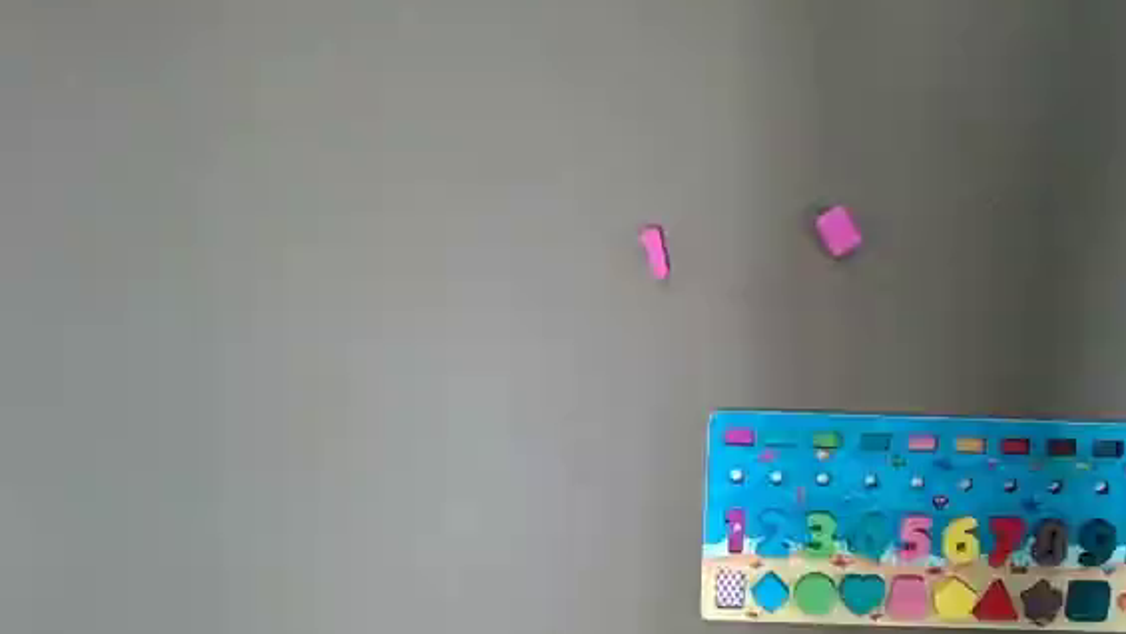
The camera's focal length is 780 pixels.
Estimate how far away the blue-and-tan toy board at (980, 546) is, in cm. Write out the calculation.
Actual size ≈ 17.7 cm
Edge pixels: (978, 627), (985, 419)
Size in pixels = √((985 - 978)² + (627 - 419)²) = 208 px
Depth = focal length × actual size / size in pixels = 780 × 17.7 / 208 = 66.4 cm
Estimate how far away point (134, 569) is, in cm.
65.3
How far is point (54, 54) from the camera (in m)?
0.58
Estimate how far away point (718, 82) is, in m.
0.58
